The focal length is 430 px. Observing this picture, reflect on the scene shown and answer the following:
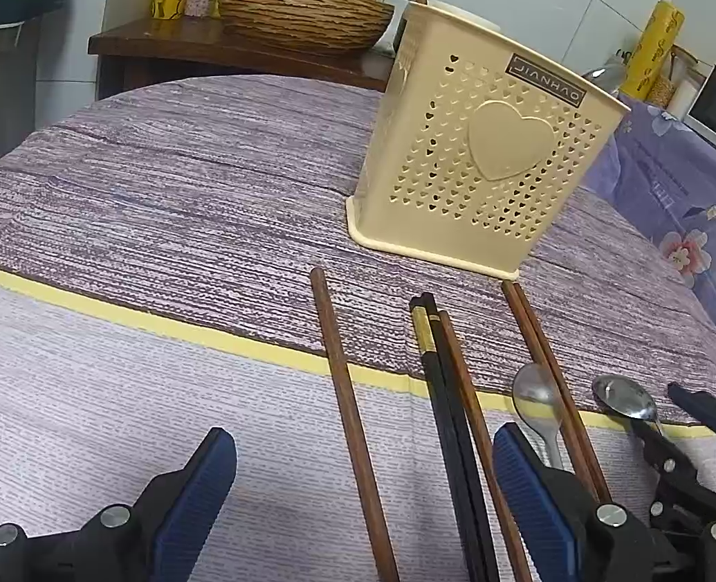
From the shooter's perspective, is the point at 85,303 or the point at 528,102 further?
the point at 528,102

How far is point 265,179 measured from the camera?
0.30 m

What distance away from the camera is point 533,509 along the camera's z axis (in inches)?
3.08

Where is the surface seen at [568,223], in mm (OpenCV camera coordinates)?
(241, -81, 441)

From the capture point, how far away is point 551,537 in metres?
0.07

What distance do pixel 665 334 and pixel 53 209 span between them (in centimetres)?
50.6

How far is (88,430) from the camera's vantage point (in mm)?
130

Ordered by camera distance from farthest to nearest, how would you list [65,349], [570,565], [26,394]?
[65,349]
[26,394]
[570,565]

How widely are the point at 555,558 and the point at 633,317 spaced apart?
0.34 m

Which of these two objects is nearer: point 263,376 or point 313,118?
point 263,376

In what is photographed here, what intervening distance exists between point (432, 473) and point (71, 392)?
0.500 feet

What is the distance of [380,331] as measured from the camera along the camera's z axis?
0.22 m

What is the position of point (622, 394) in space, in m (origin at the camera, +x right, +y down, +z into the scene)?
(0.174, 0.066, 0.234)

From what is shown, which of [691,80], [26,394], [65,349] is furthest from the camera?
[691,80]

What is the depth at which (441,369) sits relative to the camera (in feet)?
0.67

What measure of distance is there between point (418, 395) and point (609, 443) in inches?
4.96

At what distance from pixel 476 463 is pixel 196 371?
0.425 feet

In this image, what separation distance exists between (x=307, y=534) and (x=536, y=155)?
0.759 feet

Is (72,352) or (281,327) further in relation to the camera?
(281,327)

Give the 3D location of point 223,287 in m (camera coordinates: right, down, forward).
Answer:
(-0.068, -0.002, 0.207)

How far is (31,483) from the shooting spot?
0.10 metres

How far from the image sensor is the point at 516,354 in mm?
239

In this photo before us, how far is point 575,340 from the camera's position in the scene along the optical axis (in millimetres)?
272
